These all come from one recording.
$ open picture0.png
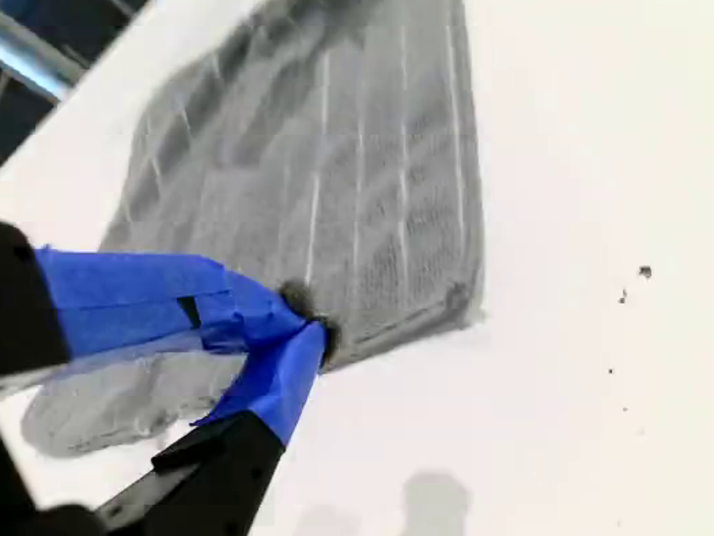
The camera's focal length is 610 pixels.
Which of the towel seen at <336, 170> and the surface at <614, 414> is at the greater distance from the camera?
towel seen at <336, 170>
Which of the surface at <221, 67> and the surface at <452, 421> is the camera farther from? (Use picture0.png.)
surface at <221, 67>
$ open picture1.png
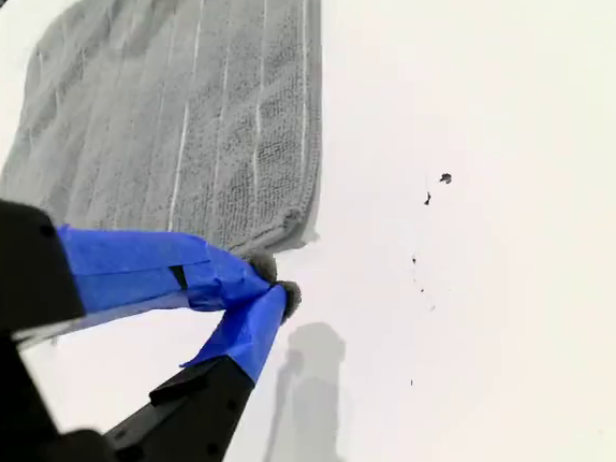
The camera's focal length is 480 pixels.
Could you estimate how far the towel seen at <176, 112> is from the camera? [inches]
10.4
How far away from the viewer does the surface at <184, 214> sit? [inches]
8.8
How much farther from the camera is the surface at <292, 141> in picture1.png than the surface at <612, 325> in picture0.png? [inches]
1.7
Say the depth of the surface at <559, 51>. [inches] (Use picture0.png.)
7.9
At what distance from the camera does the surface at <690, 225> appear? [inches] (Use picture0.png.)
6.0
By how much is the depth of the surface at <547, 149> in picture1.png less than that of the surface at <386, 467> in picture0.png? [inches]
1.9
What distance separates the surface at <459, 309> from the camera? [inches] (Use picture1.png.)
5.3
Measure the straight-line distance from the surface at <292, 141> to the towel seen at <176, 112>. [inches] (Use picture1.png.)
3.8
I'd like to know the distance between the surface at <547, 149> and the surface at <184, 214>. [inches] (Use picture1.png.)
6.0
